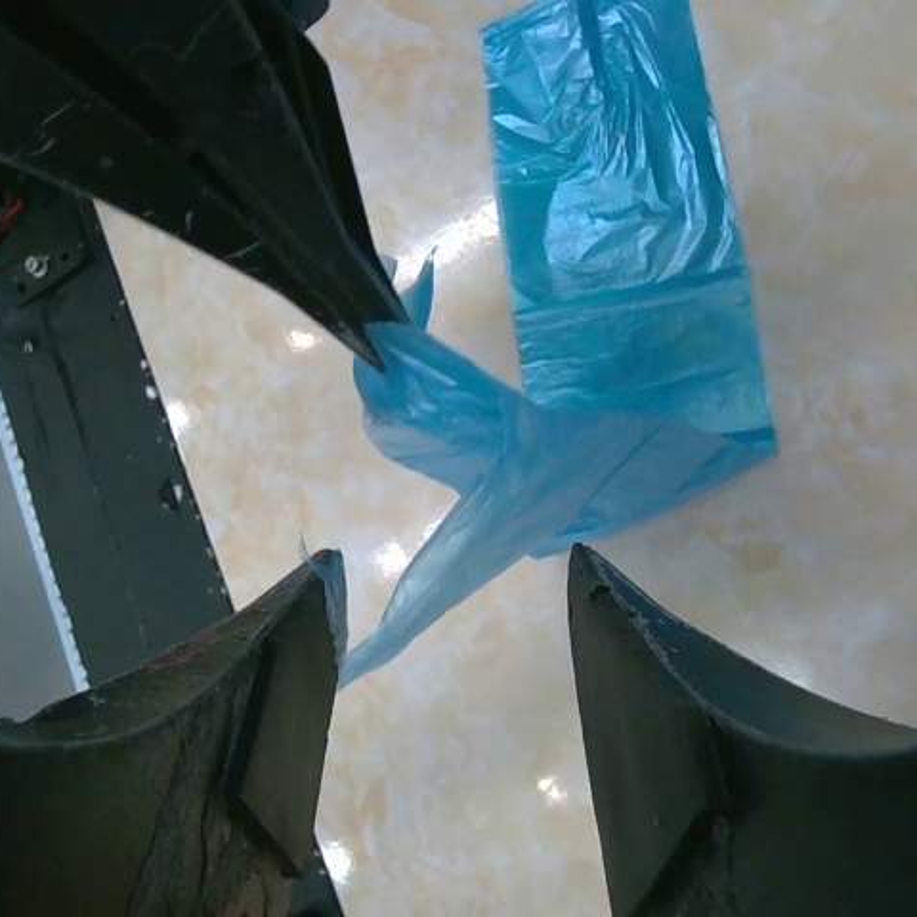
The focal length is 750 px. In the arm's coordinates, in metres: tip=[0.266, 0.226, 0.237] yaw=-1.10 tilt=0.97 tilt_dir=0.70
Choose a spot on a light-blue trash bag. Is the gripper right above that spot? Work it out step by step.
Light-blue trash bag: pixel (635, 113)
Spot straight below the gripper: (502, 557)
Error right in the picture ≈ 0.016 m
Error up in the picture ≈ 0.206 m
Picture right, in the arm's axes = (cos(yaw), sin(yaw)) = (cos(-1.10), sin(-1.10)) = (0.454, -0.891)
Picture up, in the arm's axes = (-sin(yaw), cos(yaw)) = (0.891, 0.454)
Move = error right × picture right + error up × picture up = 0.016 × (0.454, -0.891) + 0.206 × (0.891, 0.454) = (0.191, 0.079) m
Goal = tip + move = (0.266, 0.226) + (0.191, 0.079) = (0.457, 0.305) m
Distance to move = √(0.191² + 0.079²) = 0.207 m
Lined up (within 0.02 m)? 0.207 ≥ 0.02, so no
